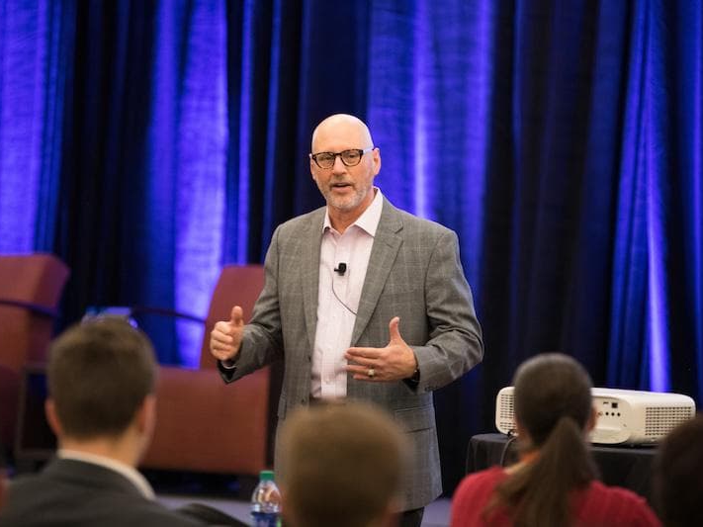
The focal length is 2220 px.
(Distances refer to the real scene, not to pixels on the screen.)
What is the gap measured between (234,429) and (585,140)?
2060 mm

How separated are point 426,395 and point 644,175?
4.22m

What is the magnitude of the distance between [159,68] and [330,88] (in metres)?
1.63

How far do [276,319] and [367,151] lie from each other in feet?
1.69

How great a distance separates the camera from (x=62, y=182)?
40.7 ft

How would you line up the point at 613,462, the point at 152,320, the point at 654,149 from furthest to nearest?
the point at 152,320
the point at 654,149
the point at 613,462

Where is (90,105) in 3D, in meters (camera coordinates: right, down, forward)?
(-1.45, -0.88, 12.33)

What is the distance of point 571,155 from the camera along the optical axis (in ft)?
32.0

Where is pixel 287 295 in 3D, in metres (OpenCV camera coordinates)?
(-0.17, 0.08, 5.84)

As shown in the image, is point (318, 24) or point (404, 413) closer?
point (404, 413)

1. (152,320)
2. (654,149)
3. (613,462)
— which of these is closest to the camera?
(613,462)

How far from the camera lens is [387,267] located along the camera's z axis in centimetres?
566

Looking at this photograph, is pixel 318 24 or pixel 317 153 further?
pixel 318 24

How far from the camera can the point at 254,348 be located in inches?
222

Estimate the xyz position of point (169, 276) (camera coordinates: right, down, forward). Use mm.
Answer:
(-997, 70, 12186)

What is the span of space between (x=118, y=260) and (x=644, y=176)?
12.1 feet

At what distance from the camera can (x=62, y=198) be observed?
40.6ft

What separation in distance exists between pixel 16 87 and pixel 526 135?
373 cm

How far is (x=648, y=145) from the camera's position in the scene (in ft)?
31.6

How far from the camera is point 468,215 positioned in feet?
35.2

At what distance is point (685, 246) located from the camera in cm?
941

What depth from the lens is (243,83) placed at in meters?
11.9

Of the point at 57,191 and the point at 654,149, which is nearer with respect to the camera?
the point at 654,149
